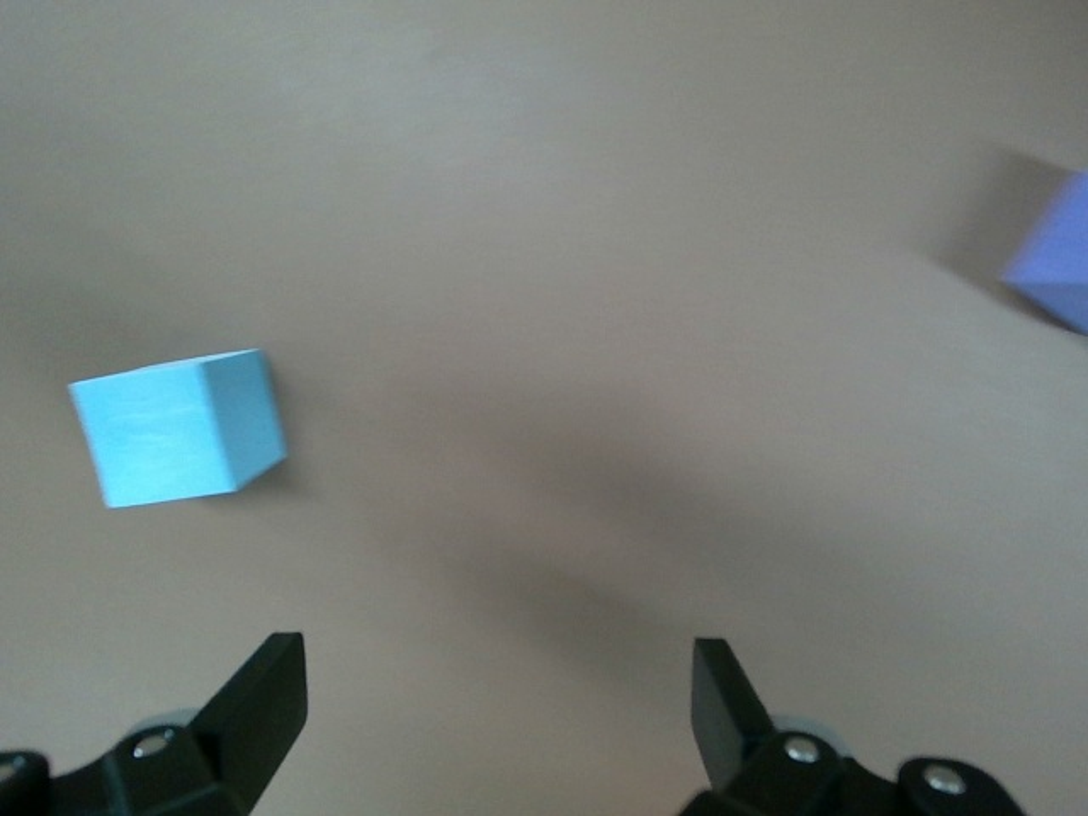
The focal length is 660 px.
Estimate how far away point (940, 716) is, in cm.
38.8
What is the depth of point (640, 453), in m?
0.356
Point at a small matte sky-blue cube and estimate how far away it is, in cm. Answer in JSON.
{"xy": [187, 429], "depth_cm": 29.3}
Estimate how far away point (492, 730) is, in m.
0.392
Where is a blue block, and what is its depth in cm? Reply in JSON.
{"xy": [1048, 271], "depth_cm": 30.9}
